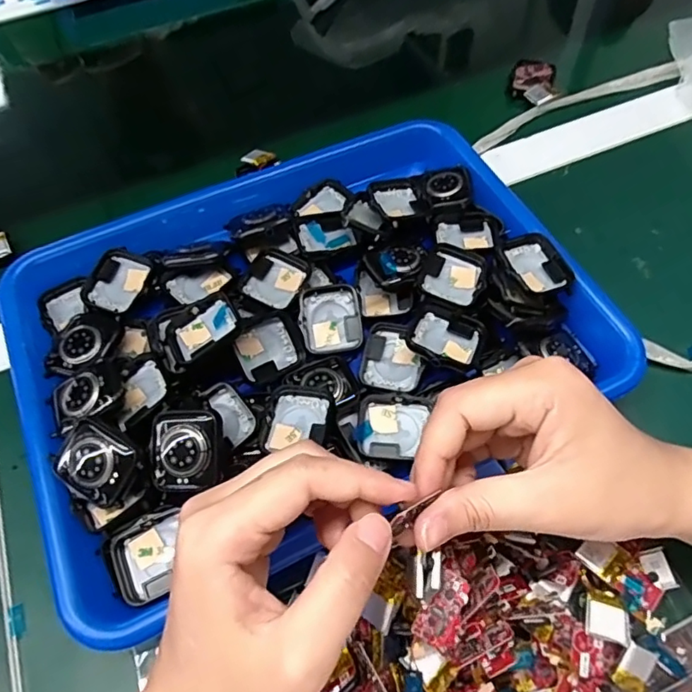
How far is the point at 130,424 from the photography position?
0.947 feet

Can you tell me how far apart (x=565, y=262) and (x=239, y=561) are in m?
0.255

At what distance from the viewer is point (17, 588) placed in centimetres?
28.9

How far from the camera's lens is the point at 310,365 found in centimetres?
31.8

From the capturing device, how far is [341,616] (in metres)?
0.171

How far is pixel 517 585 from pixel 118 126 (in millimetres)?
1063

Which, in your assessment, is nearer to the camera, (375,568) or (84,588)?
(375,568)

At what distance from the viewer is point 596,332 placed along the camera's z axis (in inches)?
12.42

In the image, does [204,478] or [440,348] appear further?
[440,348]

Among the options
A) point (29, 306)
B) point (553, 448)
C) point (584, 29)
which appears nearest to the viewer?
point (553, 448)

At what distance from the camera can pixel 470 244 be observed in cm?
35.6

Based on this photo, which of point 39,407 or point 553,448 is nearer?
point 553,448

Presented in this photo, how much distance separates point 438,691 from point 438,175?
0.302 meters

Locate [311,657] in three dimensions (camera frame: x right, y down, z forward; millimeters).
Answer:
(-11, 96, 167)

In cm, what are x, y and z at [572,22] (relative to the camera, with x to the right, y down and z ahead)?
(37.0, -52.8, 88.2)

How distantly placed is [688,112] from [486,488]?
409 mm

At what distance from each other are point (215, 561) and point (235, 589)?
12 millimetres

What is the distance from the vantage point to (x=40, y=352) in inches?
12.51

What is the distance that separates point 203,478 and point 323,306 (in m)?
0.127

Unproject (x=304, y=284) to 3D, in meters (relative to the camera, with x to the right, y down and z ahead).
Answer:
(-0.027, -0.040, 0.347)

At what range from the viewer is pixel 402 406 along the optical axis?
0.300 m

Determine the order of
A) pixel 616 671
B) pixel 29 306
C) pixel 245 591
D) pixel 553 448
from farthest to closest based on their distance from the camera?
pixel 29 306
pixel 616 671
pixel 553 448
pixel 245 591

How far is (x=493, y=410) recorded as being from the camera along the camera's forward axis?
8.12 inches
